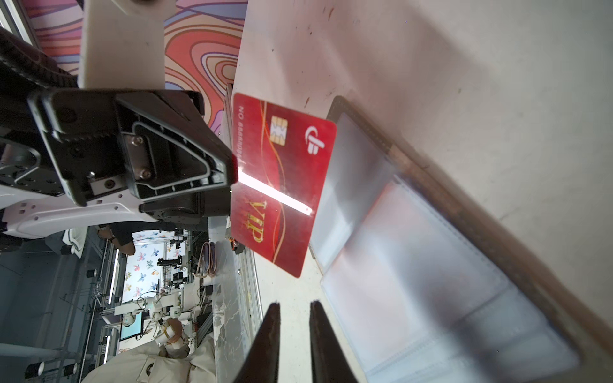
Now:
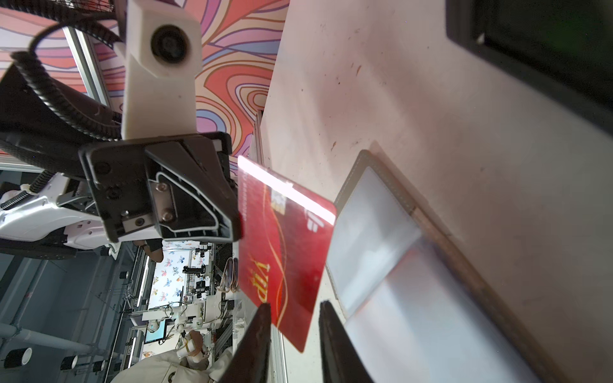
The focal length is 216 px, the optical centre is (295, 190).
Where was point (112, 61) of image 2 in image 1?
[48, 19]
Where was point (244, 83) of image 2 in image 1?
[210, 51]
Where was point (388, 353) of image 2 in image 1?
[366, 297]
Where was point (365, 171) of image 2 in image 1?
[340, 118]
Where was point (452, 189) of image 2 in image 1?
[429, 117]
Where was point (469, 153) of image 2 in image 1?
[447, 74]
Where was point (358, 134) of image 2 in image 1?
[331, 83]
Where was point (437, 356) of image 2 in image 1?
[415, 288]
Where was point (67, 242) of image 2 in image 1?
[8, 231]
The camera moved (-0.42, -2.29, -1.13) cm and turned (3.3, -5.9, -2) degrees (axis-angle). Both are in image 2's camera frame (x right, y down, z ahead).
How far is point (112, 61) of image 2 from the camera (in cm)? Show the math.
Match in image 1: (48, 19)
Lens distortion: small, but non-square pixels can throw off triangulation
Depth ≈ 46.8 cm
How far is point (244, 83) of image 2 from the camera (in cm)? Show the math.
Match in image 1: (210, 51)
Lens distortion: small, but non-square pixels can throw off triangulation
Depth ≈ 54.8 cm
